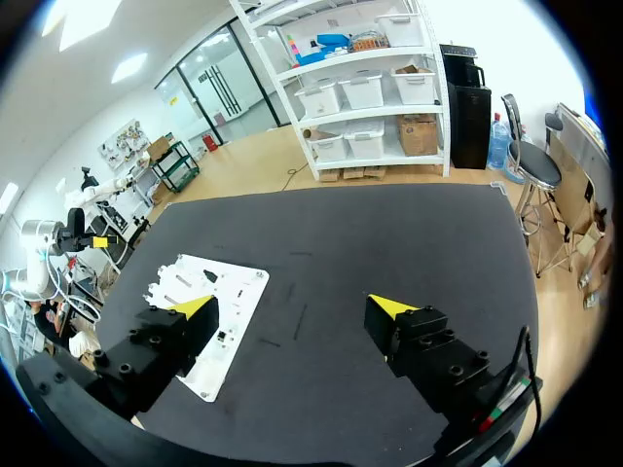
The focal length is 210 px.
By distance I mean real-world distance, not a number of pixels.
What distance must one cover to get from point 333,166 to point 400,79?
0.86 metres

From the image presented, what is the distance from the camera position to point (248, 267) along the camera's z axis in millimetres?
386

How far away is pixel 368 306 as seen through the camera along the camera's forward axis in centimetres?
10.5

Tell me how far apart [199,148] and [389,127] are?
3.57 metres

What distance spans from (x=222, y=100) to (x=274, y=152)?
1.70 m

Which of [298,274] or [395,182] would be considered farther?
[395,182]

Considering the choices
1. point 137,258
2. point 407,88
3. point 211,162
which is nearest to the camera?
point 137,258

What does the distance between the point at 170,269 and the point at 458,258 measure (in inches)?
22.82

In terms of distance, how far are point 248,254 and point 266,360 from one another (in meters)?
0.22

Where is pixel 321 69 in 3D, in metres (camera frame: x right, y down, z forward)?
(0.182, -1.305, 1.328)

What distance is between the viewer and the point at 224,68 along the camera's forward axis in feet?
8.03

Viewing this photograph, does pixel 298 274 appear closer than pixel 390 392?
No

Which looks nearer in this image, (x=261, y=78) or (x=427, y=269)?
(x=427, y=269)

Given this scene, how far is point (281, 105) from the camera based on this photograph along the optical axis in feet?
9.20

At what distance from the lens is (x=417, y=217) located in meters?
0.32

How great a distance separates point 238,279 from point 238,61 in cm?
343.1

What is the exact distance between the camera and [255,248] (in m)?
0.41

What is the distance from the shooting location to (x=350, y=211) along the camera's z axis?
1.276 ft

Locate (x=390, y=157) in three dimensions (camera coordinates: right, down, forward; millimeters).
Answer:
(667, -515, 1344)

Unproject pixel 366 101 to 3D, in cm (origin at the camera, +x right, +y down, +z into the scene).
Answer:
(43.7, -82.4, 111.7)

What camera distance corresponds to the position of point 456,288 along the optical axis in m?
0.21

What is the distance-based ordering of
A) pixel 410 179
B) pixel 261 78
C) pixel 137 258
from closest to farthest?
pixel 137 258 < pixel 410 179 < pixel 261 78

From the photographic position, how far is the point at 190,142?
3.58 metres
